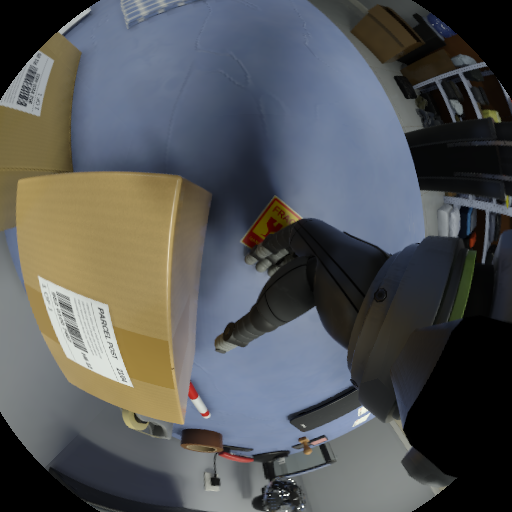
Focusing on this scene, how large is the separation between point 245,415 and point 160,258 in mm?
407

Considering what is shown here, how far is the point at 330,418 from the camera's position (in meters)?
0.328

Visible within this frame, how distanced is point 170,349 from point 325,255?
0.088 m

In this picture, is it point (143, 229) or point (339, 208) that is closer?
point (143, 229)

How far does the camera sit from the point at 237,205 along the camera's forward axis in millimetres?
169

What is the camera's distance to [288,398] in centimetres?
27.7

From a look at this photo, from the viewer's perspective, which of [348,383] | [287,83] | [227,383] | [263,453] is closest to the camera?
[287,83]

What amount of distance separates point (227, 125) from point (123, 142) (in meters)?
0.116

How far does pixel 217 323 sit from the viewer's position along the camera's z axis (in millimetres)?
202

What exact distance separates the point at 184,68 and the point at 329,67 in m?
0.180

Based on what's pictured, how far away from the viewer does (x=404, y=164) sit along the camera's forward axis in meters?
0.176

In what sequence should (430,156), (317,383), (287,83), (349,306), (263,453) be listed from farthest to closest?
(263,453) → (430,156) → (317,383) → (287,83) → (349,306)

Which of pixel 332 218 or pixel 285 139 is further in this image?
pixel 332 218

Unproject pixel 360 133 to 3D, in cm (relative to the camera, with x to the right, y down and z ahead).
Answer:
(12.8, -15.0, 15.9)

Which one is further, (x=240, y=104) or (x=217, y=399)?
(x=217, y=399)

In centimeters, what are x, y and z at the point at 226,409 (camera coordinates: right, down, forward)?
(-5.9, 30.8, 26.7)

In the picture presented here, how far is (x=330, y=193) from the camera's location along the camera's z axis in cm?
17.7

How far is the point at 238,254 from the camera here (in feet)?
0.598

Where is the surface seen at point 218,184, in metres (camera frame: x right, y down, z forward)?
(-0.036, -0.068, 0.160)

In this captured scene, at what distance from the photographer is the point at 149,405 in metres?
0.093

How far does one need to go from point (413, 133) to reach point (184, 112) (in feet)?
2.257

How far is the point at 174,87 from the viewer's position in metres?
0.120

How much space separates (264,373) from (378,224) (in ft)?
0.891
